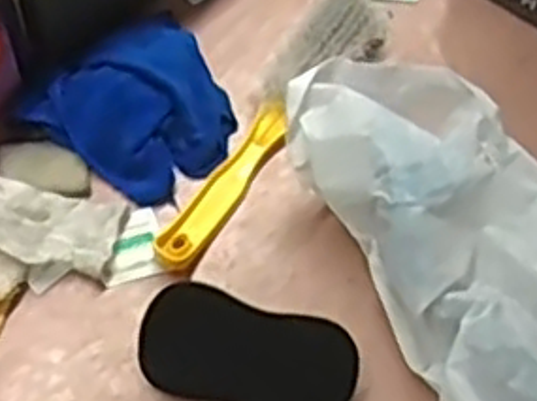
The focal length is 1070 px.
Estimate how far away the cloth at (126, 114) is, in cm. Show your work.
Edge pixels: (29, 130), (185, 29)
True size ≈ 12.1 cm
Size in pixels = √((185 - 29)² + (130 - 29)²) = 186 px
Distance = focal length · true size / size in pixels = 1070 · 12.1 / 186 = 69.6 cm
